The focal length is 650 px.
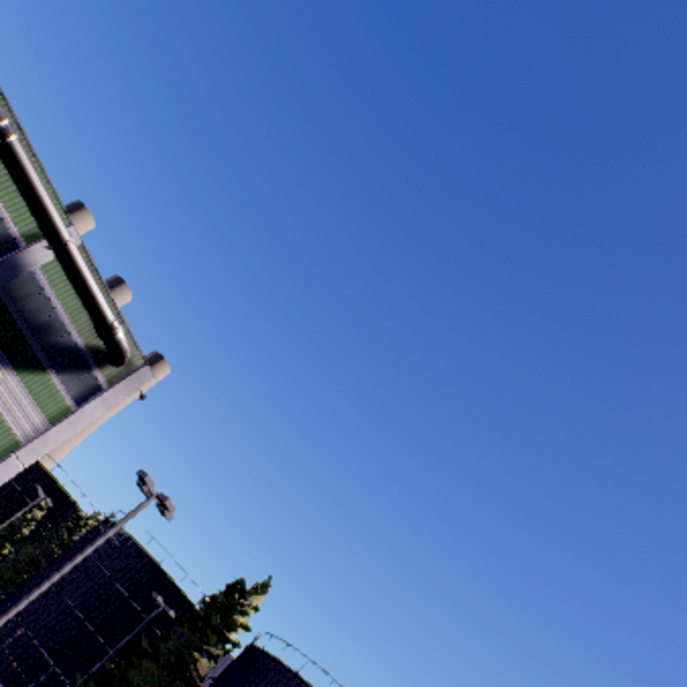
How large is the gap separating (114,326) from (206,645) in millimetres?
24665

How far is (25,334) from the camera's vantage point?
29.9 metres

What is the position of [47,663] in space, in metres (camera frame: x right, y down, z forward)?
(-20.57, 22.16, 45.55)

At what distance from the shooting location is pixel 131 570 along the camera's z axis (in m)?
50.0

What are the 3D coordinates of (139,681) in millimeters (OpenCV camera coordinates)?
(-12836, 21144, 41071)

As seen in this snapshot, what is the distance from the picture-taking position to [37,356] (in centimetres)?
3050

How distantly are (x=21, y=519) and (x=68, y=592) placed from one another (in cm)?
1509

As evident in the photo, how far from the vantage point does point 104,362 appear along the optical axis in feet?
108

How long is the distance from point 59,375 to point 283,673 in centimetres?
2144

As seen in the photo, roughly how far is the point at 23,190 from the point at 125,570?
33012mm

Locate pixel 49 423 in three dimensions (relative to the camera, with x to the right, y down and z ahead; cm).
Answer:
(-1418, 385, 3148)

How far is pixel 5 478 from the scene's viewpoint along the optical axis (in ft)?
99.4

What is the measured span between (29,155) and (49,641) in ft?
115

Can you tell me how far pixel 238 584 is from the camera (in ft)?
154

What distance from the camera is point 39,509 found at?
6172 cm

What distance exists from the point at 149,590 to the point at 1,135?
35529 mm

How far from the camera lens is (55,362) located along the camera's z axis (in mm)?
31266

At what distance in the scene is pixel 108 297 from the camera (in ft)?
106
